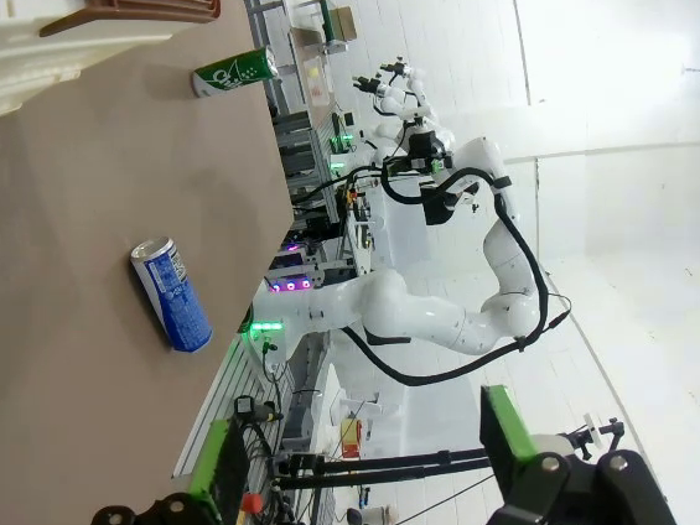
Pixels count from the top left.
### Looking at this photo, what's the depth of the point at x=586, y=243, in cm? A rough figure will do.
Maybe 419 cm.

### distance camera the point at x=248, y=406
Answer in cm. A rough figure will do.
I'd say 92 cm.

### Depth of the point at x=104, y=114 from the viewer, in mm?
It's roughly 425 mm from the lens.

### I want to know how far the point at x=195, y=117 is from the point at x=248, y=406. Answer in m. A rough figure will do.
approx 0.60 m

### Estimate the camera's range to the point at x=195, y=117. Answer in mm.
651 mm or so.

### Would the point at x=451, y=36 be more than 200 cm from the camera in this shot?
Yep.

